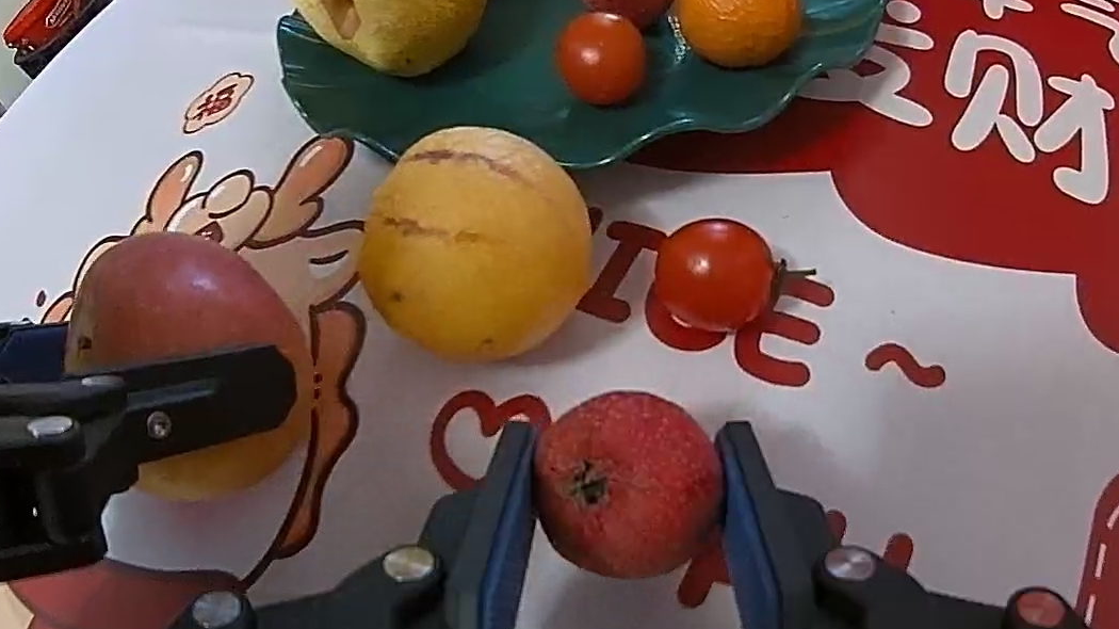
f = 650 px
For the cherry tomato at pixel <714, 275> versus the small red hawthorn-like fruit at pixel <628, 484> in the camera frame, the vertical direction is up.
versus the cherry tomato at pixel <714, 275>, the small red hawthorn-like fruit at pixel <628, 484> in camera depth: closer
